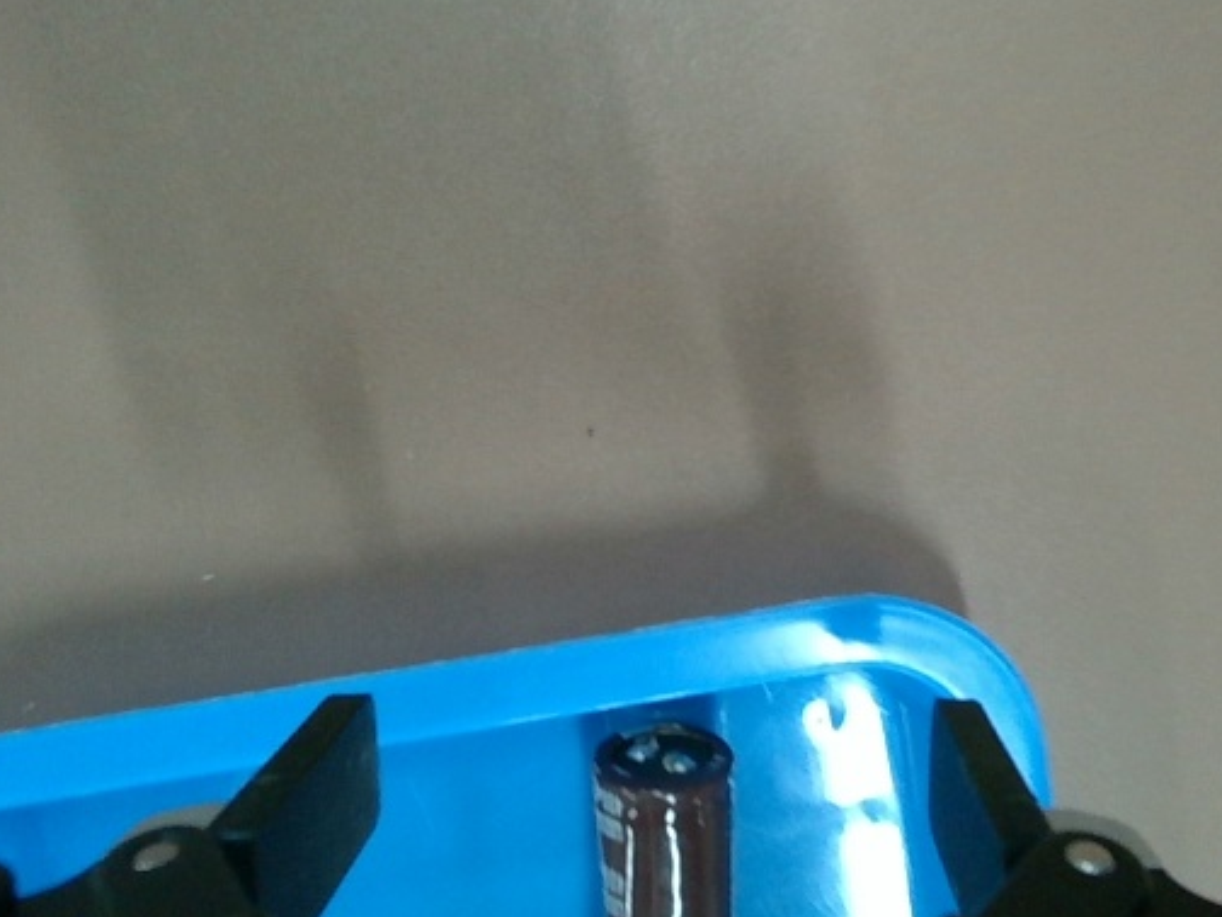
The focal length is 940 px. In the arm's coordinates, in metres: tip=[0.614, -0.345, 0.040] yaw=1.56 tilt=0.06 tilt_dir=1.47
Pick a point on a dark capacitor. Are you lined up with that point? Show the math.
Dark capacitor: pixel (663, 845)
Where the gripper would land: (654, 711)
Error right in the picture: about 0.000 m
Error up in the picture: about -0.029 m
Picture right, in the arm's axes = (cos(yaw), sin(yaw)) = (cos(1.56), sin(1.56)) = (0.011, 1.000)
Picture up, in the arm's axes = (-sin(yaw), cos(yaw)) = (-1.000, 0.011)
Move = error right * picture right + error up * picture up = 0.000 * (0.011, 1.000) + (-0.029) * (-1.000, 0.011) = (0.029, 0.000) m
New position = tip + move = (0.614, -0.345) + (0.029, 0.000) = (0.643, -0.345) m
Length of the move = sqrt(0.029^2 + 0.000^2) = 0.029 m
Lined up (within 0.02 m)? 0.029 >= 0.02, so no
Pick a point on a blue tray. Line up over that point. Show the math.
Blue tray: pixel (415, 690)
Where the gripper would land: (654, 711)
Error right in the picture: about -0.046 m
Error up in the picture: about 0.006 m
Picture right, in the arm's axes = (cos(yaw), sin(yaw)) = (cos(1.56), sin(1.56)) = (0.011, 1.000)
Picture up, in the arm's axes = (-sin(yaw), cos(yaw)) = (-1.000, 0.011)
Move = error right * picture right + error up * picture up = -0.046 * (0.011, 1.000) + 0.006 * (-1.000, 0.011) = (-0.007, -0.046) m
New position = tip + move = (0.614, -0.345) + (-0.007, -0.046) = (0.607, -0.391) m
Length of the move = sqrt((-0.007)^2 + (-0.046)^2) = 0.047 m
Already lined up (within 0.02 m)? 0.047 >= 0.02, so no
